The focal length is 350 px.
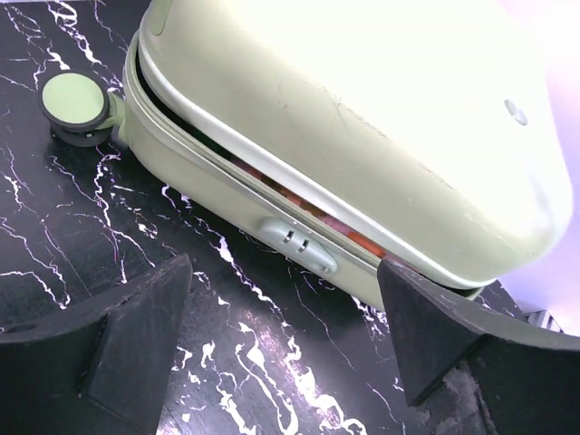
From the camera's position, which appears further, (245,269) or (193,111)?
(245,269)

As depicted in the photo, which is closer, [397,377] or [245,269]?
[245,269]

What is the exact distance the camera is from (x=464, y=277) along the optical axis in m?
0.317

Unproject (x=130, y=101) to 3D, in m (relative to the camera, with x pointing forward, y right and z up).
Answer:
(0.284, -0.131, 0.097)

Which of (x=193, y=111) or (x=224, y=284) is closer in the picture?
(x=193, y=111)

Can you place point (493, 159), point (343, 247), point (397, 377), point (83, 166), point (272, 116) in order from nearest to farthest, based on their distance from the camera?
1. point (272, 116)
2. point (493, 159)
3. point (343, 247)
4. point (83, 166)
5. point (397, 377)

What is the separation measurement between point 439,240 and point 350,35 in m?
0.171

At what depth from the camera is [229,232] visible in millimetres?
382

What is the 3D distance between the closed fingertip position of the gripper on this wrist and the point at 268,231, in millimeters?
158

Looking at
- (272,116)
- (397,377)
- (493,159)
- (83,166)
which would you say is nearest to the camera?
(272,116)

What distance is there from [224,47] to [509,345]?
221 mm

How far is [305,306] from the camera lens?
390mm

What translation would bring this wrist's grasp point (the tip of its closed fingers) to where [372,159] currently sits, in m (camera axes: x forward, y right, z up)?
(0.103, 0.060, 0.063)

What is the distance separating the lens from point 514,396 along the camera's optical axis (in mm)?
63

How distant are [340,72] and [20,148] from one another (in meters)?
0.289

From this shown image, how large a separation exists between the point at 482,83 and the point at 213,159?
0.767ft

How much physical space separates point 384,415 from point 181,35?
0.406 metres

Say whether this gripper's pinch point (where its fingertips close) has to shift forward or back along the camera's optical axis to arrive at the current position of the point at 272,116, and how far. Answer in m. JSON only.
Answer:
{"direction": "forward", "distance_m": 0.095}

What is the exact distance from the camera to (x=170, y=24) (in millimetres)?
230

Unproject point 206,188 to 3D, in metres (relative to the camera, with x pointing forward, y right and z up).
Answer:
(0.312, -0.075, 0.029)

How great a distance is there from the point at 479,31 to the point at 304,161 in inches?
9.52

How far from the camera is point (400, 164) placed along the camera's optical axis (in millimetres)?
251

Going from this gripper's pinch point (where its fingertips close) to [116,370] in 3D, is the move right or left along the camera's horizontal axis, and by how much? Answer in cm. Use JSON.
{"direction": "left", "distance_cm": 4.0}

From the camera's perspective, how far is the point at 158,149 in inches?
11.59

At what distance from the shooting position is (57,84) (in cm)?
30.0

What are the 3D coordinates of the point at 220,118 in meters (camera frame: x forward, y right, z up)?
(0.257, -0.051, 0.075)

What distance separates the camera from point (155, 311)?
10.8 centimetres
